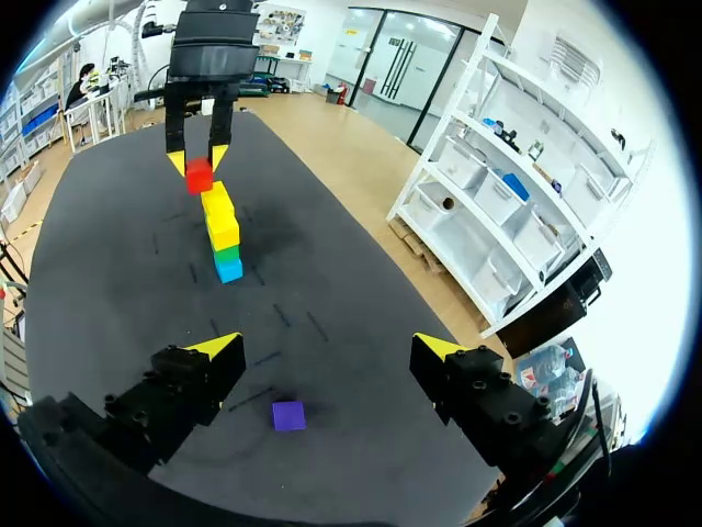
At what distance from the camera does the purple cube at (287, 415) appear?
0.181 m

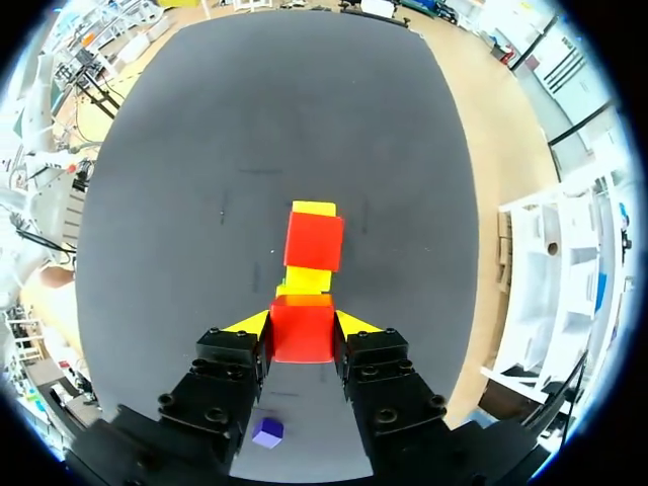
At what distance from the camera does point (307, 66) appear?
0.269 m

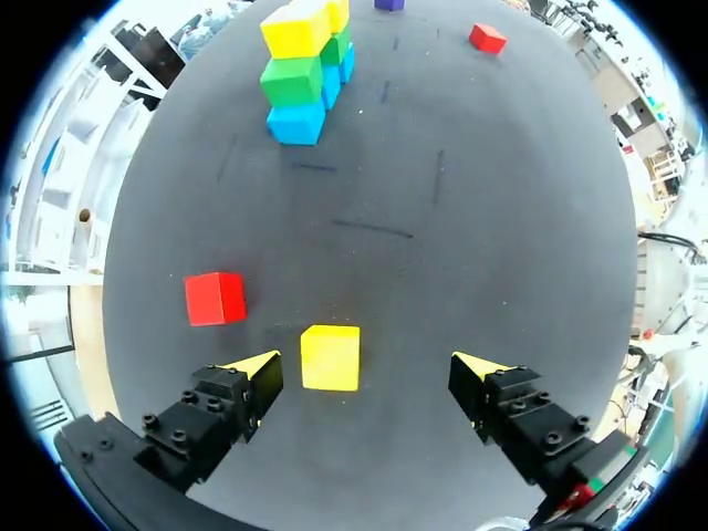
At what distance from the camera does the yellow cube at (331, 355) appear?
0.113 m

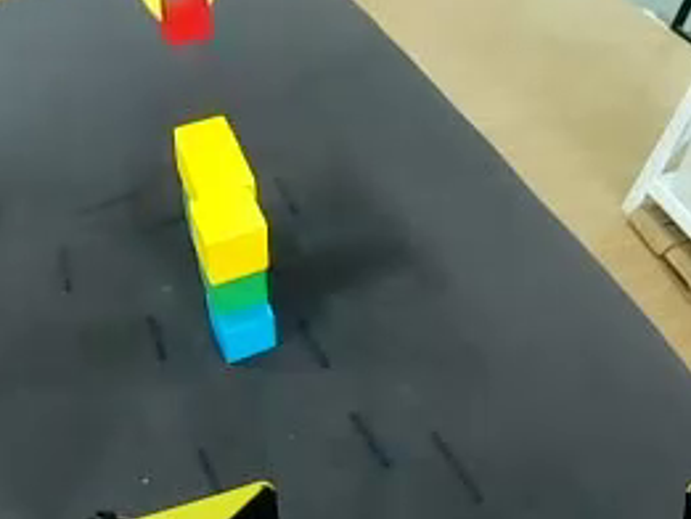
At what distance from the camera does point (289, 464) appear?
0.271 m

